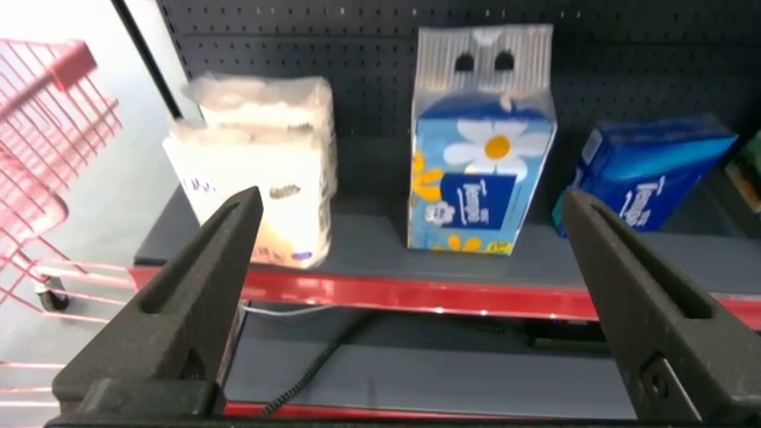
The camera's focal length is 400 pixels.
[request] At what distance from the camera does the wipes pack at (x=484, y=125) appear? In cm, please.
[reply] That's 37.2 centimeters.
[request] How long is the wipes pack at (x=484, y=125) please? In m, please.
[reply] Estimated 0.257 meters.
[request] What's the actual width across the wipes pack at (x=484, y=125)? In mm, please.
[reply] I'd say 133 millimeters.
